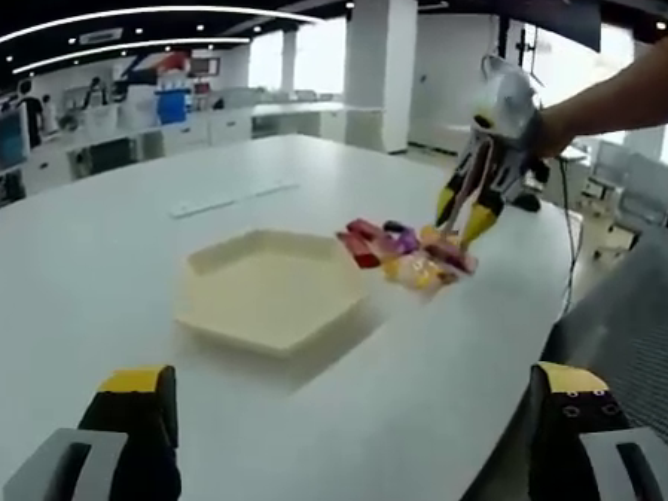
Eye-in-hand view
1. Guess how far the container near [273, 290] is from the lens. No need to be exact.
approximately 1 ft
2. how far away is the spot at [197, 106] from the camera in this shot
No need to be exact.
approximately 13 ft
3. In this image, which is closer: the spot at [606, 146] or the spot at [497, 327]?
the spot at [497, 327]
4. Which is nearer to the camera, would you say: the spot at [170, 48] or the spot at [368, 57]?
the spot at [368, 57]
5. From this vantage point, how far off is the spot at [402, 121]? No need to be exact.
approximately 15 ft
6. In this photo, does the spot at [281, 461] lie less than 1.4 ft from the point the shot was taken from? Reply YES or NO.
YES
